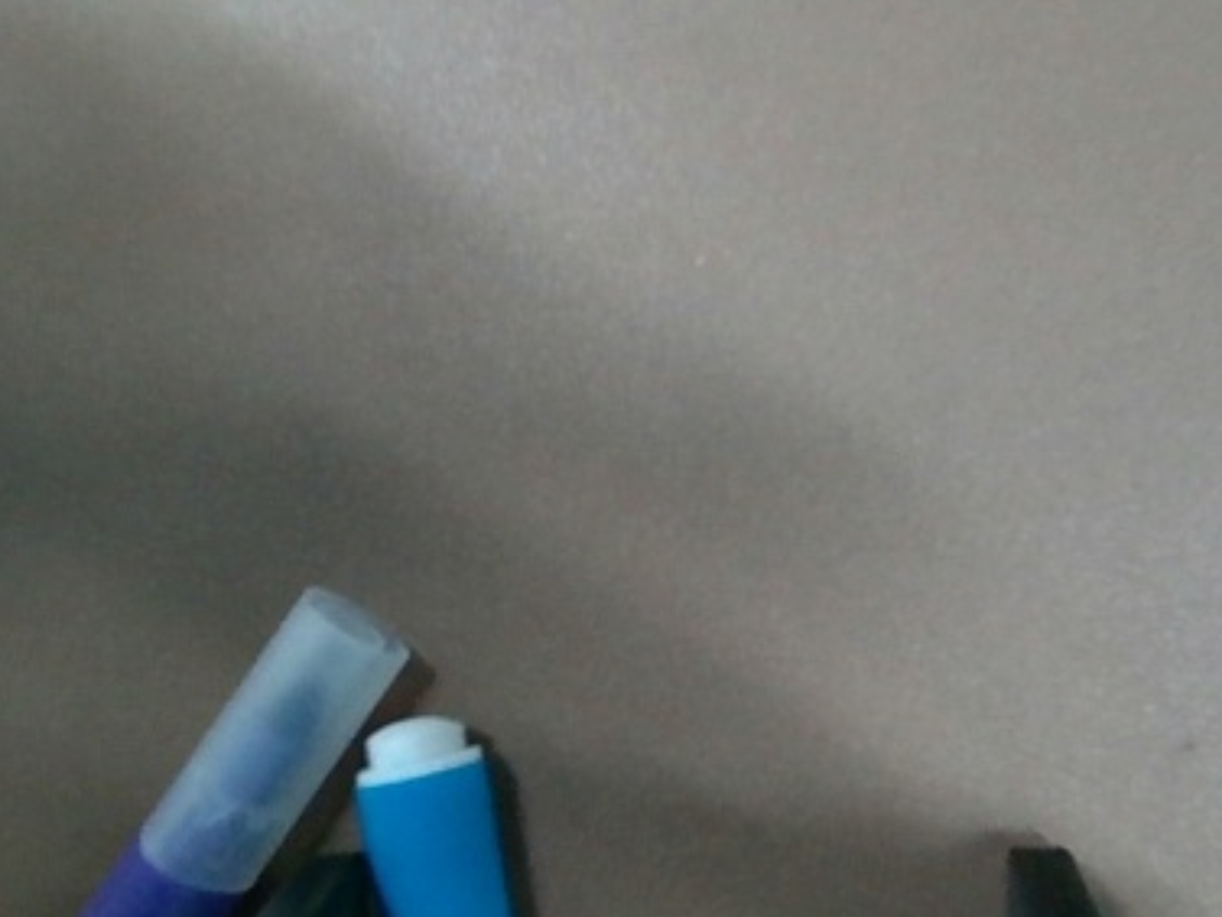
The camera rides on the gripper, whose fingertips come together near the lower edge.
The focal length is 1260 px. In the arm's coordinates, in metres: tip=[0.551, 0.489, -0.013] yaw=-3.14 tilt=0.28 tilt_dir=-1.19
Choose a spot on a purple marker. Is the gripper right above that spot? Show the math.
Purple marker: pixel (216, 853)
Where the gripper would land: (689, 889)
Error right in the picture ≈ -0.052 m
Error up in the picture ≈ 0.008 m
Picture right, in the arm's axes = (cos(yaw), sin(yaw)) = (cos(-3.14), sin(-3.14)) = (-1.000, -0.002)
Picture up, in the arm's axes = (-sin(yaw), cos(yaw)) = (0.002, -1.000)
Move = error right × picture right + error up × picture up = -0.052 × (-1.000, -0.002) + 0.008 × (0.002, -1.000) = (0.052, -0.008) m
Goal = tip + move = (0.551, 0.489) + (0.052, -0.008) = (0.603, 0.481) m
Length of the move = √(0.052² + (-0.008)²) = 0.053 m
Lined up (within 0.02 m)? 0.053 ≥ 0.02, so no
